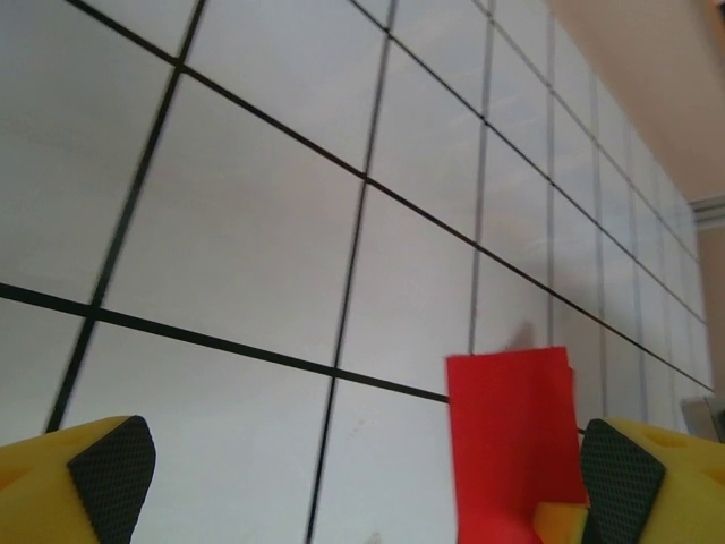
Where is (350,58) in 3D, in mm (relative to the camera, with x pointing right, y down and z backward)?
(-5, -116, -240)

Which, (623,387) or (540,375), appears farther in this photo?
(623,387)

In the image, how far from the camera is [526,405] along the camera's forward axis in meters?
0.266

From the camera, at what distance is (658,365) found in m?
0.505

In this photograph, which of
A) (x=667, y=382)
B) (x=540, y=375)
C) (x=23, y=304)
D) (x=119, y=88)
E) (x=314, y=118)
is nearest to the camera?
(x=23, y=304)

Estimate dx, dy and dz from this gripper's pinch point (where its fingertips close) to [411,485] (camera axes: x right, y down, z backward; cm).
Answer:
(2.4, 7.0, -12.7)

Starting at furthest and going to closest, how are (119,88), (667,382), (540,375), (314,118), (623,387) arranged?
(667,382) > (623,387) > (540,375) > (314,118) > (119,88)

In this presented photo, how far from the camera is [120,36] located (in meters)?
0.160

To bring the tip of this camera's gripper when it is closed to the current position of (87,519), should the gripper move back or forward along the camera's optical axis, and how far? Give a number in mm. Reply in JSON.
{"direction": "back", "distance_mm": 19}

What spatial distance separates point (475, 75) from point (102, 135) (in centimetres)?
26.4

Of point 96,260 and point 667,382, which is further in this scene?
point 667,382

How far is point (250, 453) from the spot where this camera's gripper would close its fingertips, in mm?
92

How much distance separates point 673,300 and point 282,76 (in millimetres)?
601

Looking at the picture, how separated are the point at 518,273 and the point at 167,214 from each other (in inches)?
9.68

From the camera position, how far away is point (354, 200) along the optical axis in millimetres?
225

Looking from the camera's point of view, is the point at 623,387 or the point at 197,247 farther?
the point at 623,387

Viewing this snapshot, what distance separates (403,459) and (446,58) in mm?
256

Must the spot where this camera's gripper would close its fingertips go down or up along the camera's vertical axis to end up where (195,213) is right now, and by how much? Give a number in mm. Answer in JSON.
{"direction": "up", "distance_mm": 57}

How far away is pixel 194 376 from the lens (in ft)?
0.522

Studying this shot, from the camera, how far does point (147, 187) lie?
0.520ft

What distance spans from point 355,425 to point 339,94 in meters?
0.163

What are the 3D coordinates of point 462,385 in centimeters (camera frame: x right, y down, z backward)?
(5.9, 6.4, -25.7)

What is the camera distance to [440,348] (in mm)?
251

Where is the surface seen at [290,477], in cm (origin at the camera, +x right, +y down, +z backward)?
(-2.8, 8.1, -17.8)

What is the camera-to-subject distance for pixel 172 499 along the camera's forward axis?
148mm

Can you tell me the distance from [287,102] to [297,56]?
0.089 feet

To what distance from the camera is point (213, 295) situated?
169 millimetres
